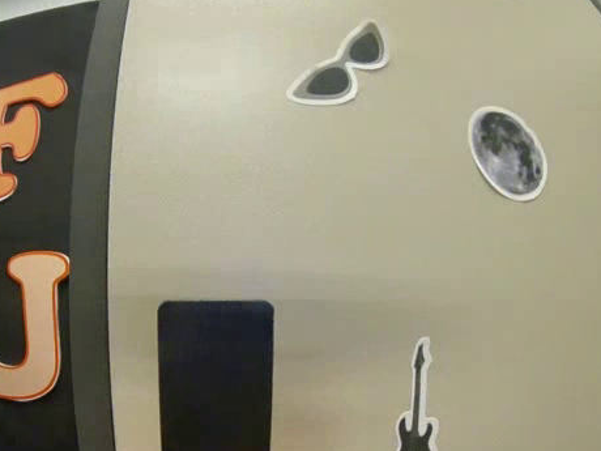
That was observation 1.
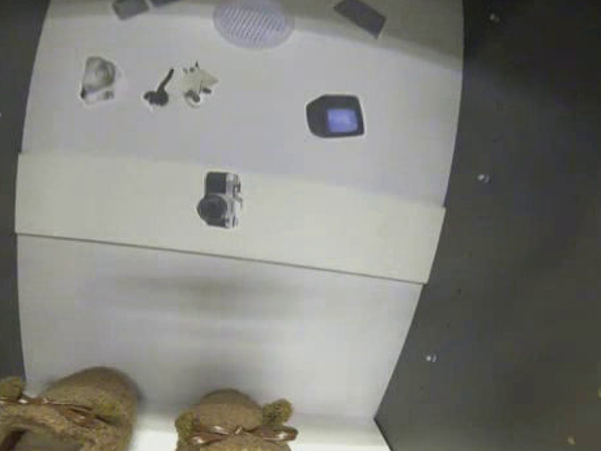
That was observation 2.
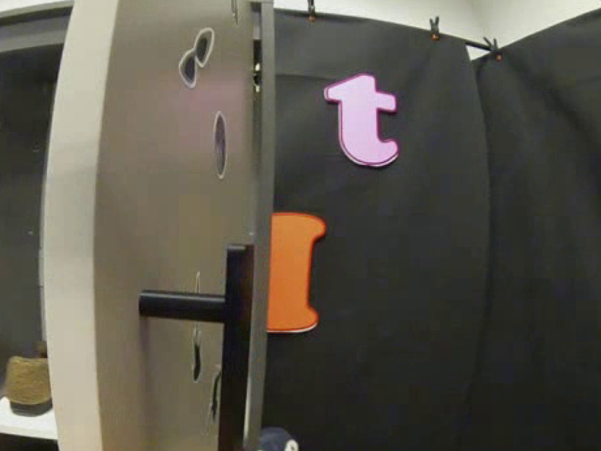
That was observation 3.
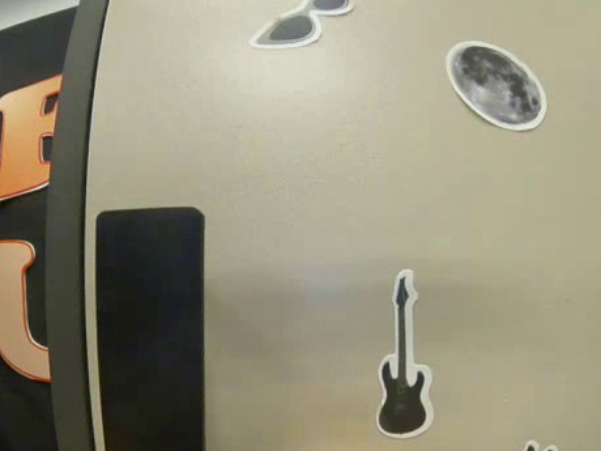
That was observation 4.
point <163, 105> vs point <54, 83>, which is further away point <54, 83>
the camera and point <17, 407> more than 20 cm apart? yes
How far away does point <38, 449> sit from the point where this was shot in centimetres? 57.4 cm
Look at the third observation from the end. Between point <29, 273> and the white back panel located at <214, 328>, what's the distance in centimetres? 16.3 cm
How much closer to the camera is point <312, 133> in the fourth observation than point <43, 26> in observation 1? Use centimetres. 51.7 cm
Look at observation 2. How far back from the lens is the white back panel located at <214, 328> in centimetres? 32.8 cm
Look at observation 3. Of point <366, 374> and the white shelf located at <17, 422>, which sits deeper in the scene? point <366, 374>
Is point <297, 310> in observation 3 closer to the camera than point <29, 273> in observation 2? no
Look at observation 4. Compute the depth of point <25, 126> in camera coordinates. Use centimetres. 69.7 cm
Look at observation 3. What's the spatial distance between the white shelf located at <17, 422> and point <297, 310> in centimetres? 60.8 cm
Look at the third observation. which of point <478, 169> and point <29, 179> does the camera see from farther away point <478, 169>
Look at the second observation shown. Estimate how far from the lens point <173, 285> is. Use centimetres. 31.7 cm
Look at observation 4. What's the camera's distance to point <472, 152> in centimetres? 18.7 cm
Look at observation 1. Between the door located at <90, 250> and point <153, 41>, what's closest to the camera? the door located at <90, 250>
